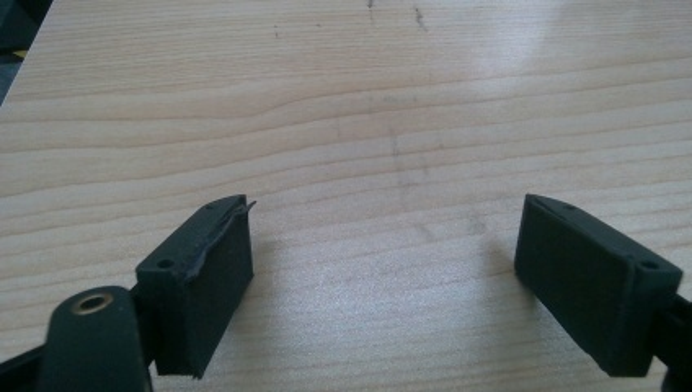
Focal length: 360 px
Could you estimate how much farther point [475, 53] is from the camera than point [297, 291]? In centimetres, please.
4.4cm.
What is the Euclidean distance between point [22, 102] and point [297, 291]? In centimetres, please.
14.0cm.
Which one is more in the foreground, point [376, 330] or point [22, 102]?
Point [376, 330].
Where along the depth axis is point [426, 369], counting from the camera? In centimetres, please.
9.6cm.
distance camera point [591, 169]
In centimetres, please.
12.4cm.
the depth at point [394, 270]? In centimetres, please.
10.9cm.
